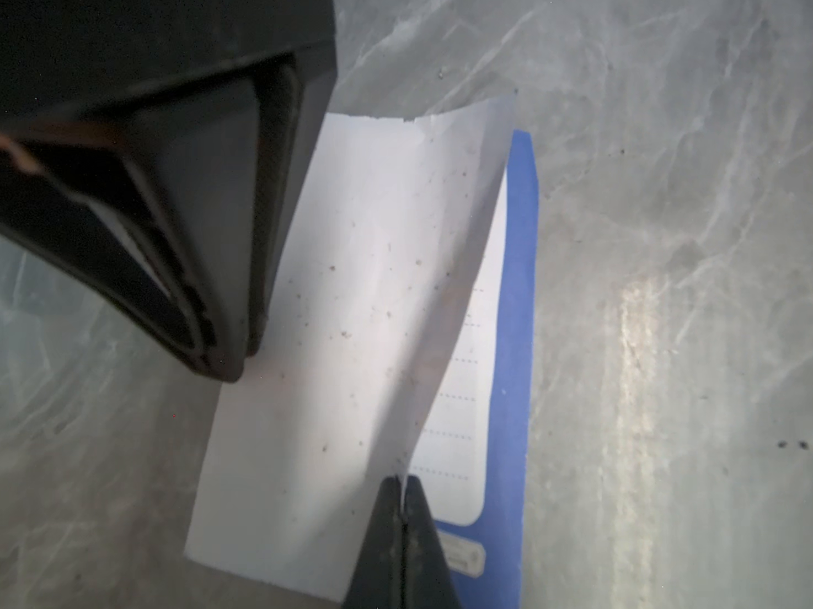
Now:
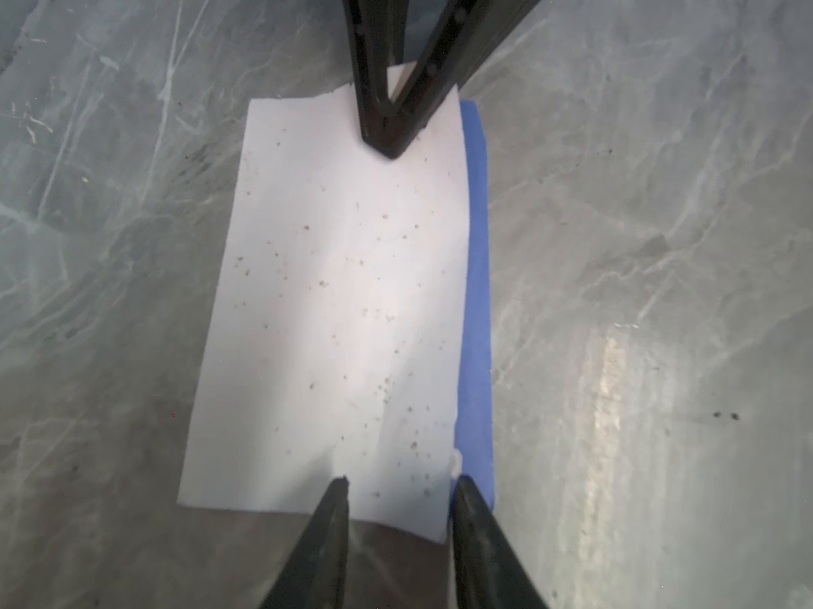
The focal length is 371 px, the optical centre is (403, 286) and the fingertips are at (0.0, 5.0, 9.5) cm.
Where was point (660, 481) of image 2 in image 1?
[724, 530]
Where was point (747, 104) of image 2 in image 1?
[775, 76]
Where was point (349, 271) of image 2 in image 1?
[375, 323]
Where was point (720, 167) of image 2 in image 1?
[752, 153]
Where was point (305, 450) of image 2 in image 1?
[313, 519]
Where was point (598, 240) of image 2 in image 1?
[620, 256]
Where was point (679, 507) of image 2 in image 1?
[750, 558]
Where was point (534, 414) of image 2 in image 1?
[569, 466]
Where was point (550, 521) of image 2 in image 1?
[601, 588]
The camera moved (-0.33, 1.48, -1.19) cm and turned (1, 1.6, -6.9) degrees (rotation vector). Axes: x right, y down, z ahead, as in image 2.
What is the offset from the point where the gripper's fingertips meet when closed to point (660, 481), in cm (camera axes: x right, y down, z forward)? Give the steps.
Same point in image 1: (724, 530)
Lens distortion: small
Corrected for the turn = (724, 530) rotated by (-1, -1.6, 6.9) degrees = (679, 570)
Parallax in y = 570 − 481 = 89 px
Pixels from centre = 570 − 286 = 284 px
Depth = (focal length × move down − pixels from centre × move ahead) ÷ parallax = (371 × 1.48 − 284 × (-1.19)) ÷ 89 = (549.08 − (-337.96)) ÷ 89 = 887.04 ÷ 89 = 10.0 cm
Right of the camera ≈ 6.9 cm
Down from the camera ≈ 4.9 cm
From the fingertips = (right, down, depth) − fingertips = (6.9, 4.9, 10.0) − (0.0, 5.0, 9.5) = (6.9, -0.1, 0.5) cm
Between the fingers? no
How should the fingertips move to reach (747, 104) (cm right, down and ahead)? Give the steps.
Same point in image 1: (775, 76)
Lens distortion: small
Corrected for the turn = (775, 76) rotated by (-1, -1.6, 6.9) degrees = (773, 134)
Parallax in y = 134 − 104 = 30 px
Pixels from centre = 134 − 286 = -152 px
Depth = (focal length × move down − pixels from centre × move ahead) ÷ parallax = (371 × 1.48 − (-152) × (-1.19)) ÷ 30 = (549.08 − 180.88) ÷ 30 = 368.2 ÷ 30 = 12.3 cm
Right of the camera ≈ 11.5 cm
Down from the camera ≈ -5.7 cm
From the fingertips = (right, down, depth) − fingertips = (11.5, -5.7, 12.3) − (0.0, 5.0, 9.5) = (11.5, -10.7, 2.8) cm
Between the fingers? no
